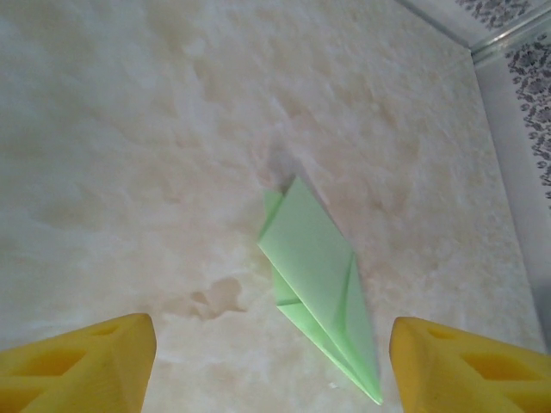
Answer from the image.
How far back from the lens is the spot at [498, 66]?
70.0 centimetres.

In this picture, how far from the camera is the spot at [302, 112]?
34.1 centimetres.

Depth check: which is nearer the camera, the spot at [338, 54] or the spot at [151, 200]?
The spot at [151, 200].

